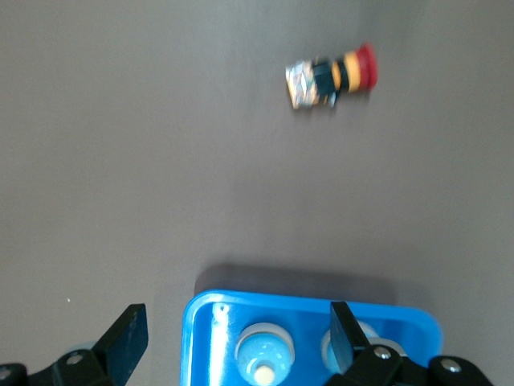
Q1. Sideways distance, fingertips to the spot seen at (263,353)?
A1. I'd say 17 mm right.

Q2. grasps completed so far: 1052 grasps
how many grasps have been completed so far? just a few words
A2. 1052 grasps

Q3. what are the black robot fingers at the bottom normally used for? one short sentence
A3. they're used for gripping and picking things up.

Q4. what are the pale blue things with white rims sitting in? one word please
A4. tray

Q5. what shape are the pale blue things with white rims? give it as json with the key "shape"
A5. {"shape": "round"}

